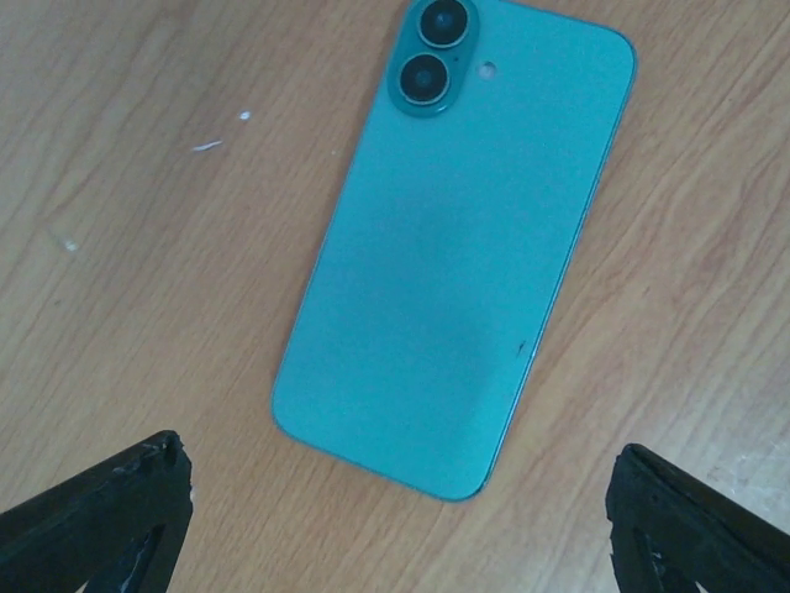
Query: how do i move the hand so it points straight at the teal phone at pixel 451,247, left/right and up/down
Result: 1.5 centimeters right and 1.8 centimeters up.
